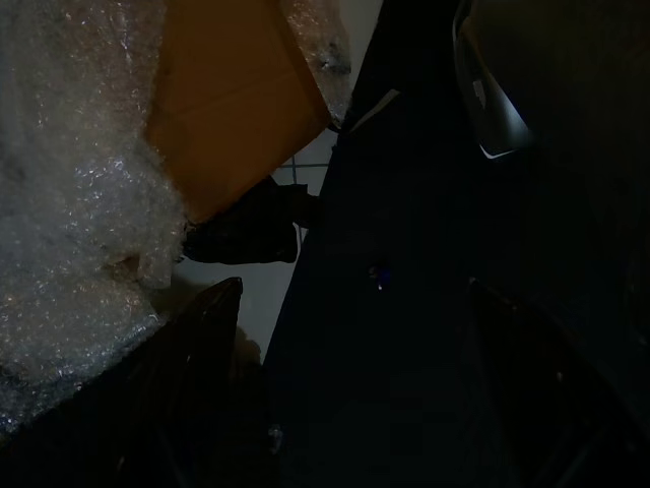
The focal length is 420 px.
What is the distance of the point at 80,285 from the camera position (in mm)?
289

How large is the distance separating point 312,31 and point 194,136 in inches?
10.17

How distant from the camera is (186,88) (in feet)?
1.068

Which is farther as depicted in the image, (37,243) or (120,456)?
(37,243)

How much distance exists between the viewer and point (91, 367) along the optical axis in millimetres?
311

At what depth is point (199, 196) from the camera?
0.319 m

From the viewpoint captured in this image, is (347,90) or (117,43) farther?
(347,90)

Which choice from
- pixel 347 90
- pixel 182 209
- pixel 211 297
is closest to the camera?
pixel 211 297

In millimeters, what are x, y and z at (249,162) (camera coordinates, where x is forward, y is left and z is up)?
(384, 73, 74)

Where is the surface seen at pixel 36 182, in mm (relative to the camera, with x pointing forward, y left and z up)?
(237, 166, 34)

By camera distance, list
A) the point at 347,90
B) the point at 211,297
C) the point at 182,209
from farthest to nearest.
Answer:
1. the point at 347,90
2. the point at 182,209
3. the point at 211,297

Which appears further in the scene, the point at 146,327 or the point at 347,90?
the point at 347,90

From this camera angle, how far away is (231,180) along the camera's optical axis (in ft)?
1.179

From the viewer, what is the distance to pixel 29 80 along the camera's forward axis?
22.2cm

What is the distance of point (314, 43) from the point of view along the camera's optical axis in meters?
0.500

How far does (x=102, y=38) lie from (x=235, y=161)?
0.510 feet

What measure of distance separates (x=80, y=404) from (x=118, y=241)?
238 mm

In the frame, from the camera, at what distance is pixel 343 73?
545mm

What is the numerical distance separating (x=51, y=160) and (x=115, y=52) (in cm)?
7.0

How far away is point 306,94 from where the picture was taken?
467 mm

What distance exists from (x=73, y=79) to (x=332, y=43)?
364mm

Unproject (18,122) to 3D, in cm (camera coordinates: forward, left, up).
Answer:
(22.7, 16.8, 6.5)

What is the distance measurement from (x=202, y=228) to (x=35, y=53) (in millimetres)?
154
